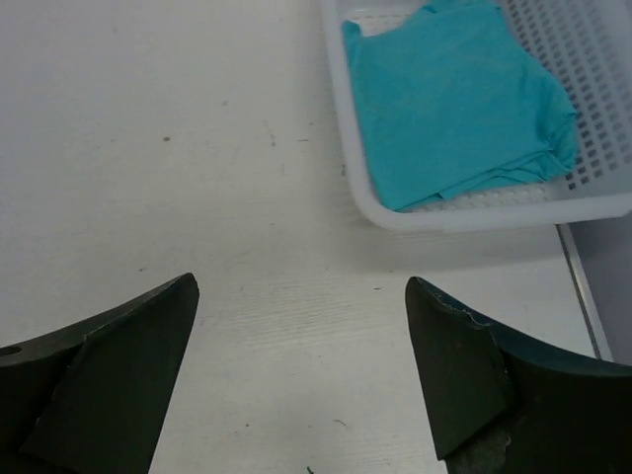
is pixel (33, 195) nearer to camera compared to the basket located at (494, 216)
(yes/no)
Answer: no
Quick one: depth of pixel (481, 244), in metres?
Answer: 0.380 m
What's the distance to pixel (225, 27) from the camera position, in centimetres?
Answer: 45.0 cm
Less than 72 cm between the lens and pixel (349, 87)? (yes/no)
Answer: yes
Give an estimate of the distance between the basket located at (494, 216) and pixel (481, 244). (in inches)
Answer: 4.3 in
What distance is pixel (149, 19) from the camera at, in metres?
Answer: 0.451 m
